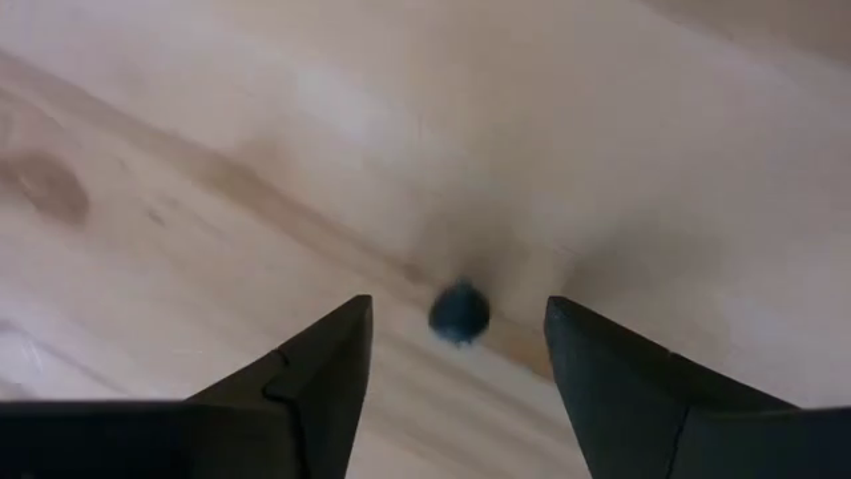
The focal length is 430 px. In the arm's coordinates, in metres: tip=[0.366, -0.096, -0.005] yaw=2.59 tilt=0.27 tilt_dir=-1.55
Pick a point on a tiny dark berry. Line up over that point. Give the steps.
Tiny dark berry: at (462, 316)
Spot straight below the gripper: (468, 318)
Gap right in the picture ≈ -0.002 m
Gap up in the picture ≈ 0.001 m
Picture right, in the arm's axes = (cos(yaw), sin(yaw)) = (cos(2.59), sin(2.59)) = (-0.852, 0.524)
Picture up, in the arm's axes = (-sin(yaw), cos(yaw)) = (-0.524, -0.852)
Move = gap right × picture right + gap up × picture up = -0.002 × (-0.852, 0.524) + 0.001 × (-0.524, -0.852) = (0.001, -0.002) m
New position = tip + move = (0.366, -0.096) + (0.001, -0.002) = (0.367, -0.098) m
Length of the move = √(0.001² + (-0.002)²) = 0.002 m
Lined up before the move (within 0.02 m)? 0.002 < 0.02, so yes
